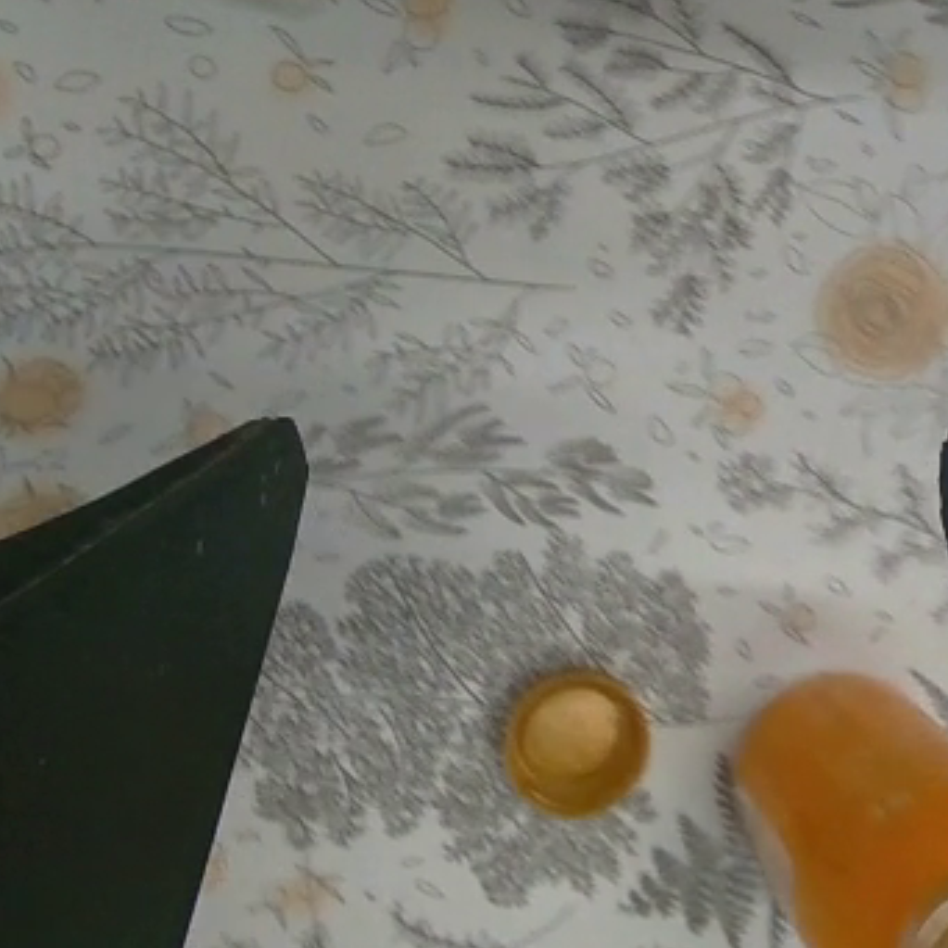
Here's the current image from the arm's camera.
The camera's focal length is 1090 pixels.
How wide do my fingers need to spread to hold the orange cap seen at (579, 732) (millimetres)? About 40 mm, judging by the image.
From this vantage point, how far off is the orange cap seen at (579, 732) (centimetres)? About 30.8 cm.
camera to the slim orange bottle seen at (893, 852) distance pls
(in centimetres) 23.9 cm, roughly.
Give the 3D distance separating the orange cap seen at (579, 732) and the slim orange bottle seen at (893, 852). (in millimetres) approx 100 mm
